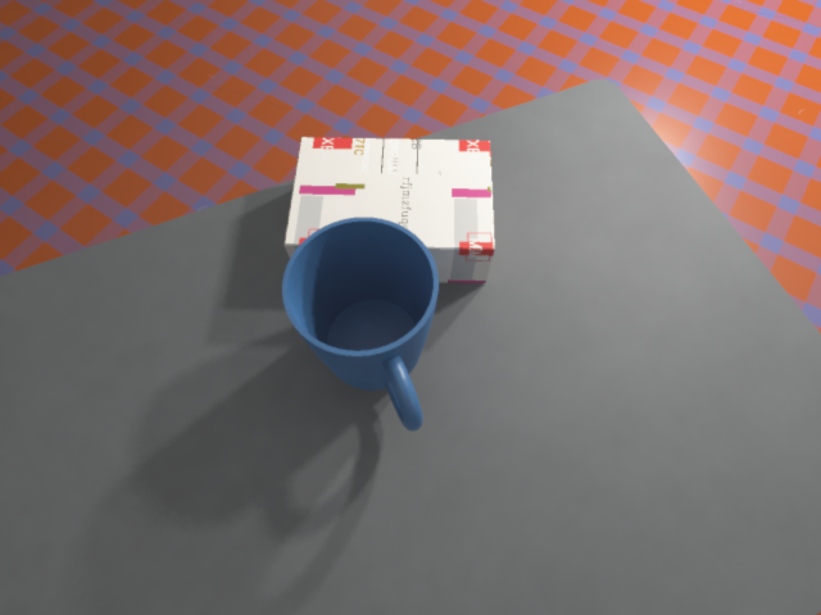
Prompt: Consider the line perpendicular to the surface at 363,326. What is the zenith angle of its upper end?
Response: 0°.

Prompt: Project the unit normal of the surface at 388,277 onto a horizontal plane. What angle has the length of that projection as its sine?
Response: 84°.

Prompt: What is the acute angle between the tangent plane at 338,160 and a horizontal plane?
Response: 0°.

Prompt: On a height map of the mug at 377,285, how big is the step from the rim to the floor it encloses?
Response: 8 cm.

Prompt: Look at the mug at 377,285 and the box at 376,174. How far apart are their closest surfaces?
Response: 1 cm.

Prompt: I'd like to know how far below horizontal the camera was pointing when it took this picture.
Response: 65°.

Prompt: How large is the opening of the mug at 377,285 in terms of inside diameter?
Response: 7 cm.

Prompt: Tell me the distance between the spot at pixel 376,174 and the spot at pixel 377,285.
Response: 7 cm.

